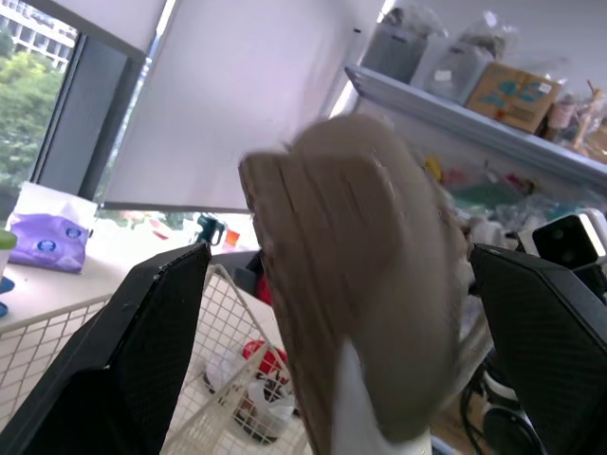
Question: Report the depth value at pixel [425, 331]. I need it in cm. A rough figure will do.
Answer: About 9 centimetres

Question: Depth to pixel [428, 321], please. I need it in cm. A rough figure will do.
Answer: About 9 centimetres

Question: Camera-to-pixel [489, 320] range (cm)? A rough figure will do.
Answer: About 9 centimetres

